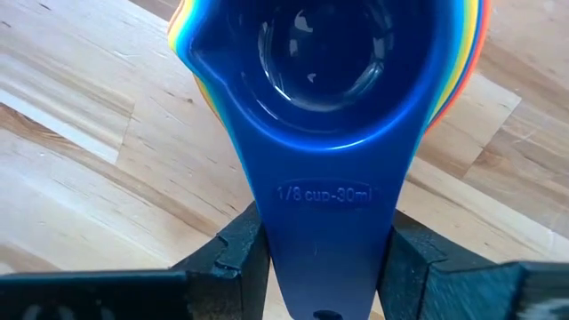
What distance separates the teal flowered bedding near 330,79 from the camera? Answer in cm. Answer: not in view
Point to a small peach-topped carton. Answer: not in this picture
the depth at the small blue cup near 331,99? Answer in cm. Answer: 7.7 cm
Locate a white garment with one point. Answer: white garment not visible
